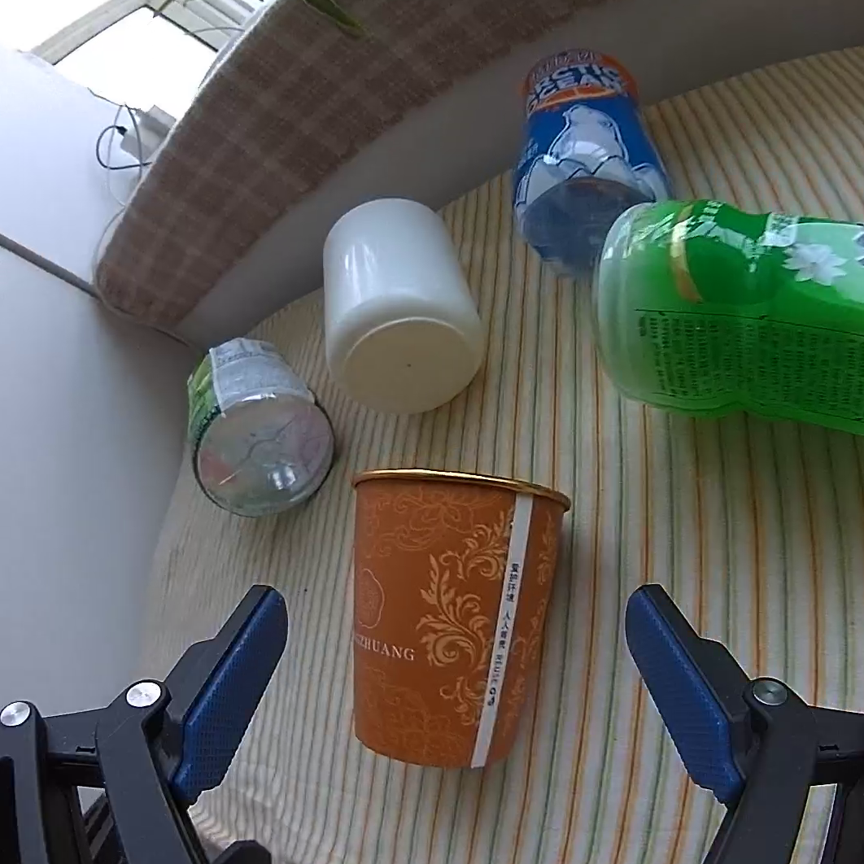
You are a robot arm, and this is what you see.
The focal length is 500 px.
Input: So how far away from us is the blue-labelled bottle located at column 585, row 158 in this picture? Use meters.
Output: roughly 0.147 meters
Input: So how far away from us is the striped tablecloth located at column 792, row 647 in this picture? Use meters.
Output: roughly 0.108 meters
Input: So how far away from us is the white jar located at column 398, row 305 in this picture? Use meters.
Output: roughly 0.182 meters
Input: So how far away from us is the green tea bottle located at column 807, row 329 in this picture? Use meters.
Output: roughly 0.088 meters
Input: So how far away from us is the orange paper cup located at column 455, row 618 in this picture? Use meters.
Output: roughly 0.121 meters
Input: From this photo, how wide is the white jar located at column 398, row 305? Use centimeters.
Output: roughly 6.4 centimeters
